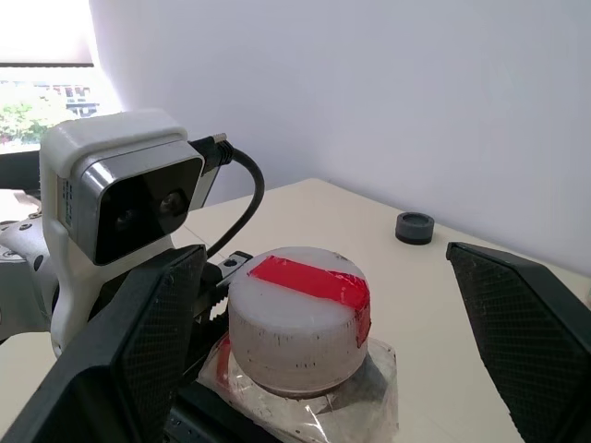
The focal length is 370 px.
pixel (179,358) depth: 8.0 cm.
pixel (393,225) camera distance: 69.3 cm.
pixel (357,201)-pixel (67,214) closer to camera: Pixel (67,214).
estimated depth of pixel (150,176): 11.8 cm.
